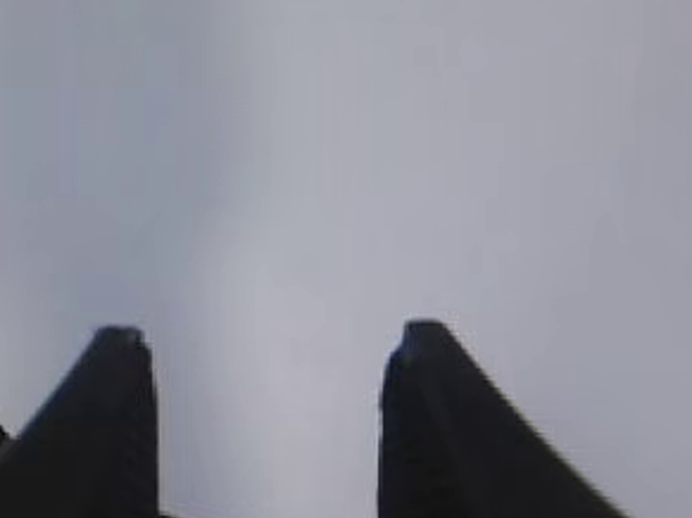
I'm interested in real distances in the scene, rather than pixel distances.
Operator: Tell me how far it is between the spot at pixel (238, 393) and the spot at pixel (336, 205). No need to be exact.
Robot: My estimate is 0.06 m.
Operator: How far into the scene is the spot at pixel (13, 179), counting from the camera? No need to be exact.
Robot: The depth is 0.32 m.
Operator: Tell me the distance between the camera and the spot at pixel (336, 205). No need to be exact.
Robot: Approximately 0.33 m.
Operator: camera to the spot at pixel (445, 200) distance pls
No need to be exact.
Robot: About 0.34 m from the camera.
